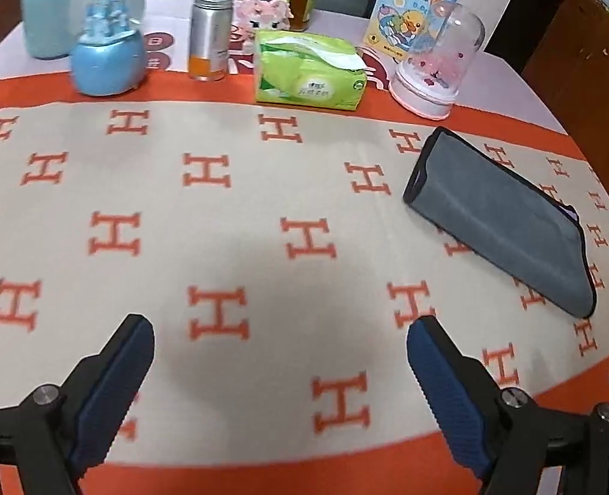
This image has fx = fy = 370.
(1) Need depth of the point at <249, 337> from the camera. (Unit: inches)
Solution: roughly 11.0 inches
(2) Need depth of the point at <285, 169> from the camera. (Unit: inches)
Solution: roughly 15.0 inches
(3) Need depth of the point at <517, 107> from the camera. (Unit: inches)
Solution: roughly 25.5 inches
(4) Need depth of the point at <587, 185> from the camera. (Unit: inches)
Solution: roughly 22.5 inches
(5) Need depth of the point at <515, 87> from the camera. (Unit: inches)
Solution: roughly 28.1 inches
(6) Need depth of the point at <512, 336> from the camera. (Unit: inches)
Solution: roughly 13.5 inches
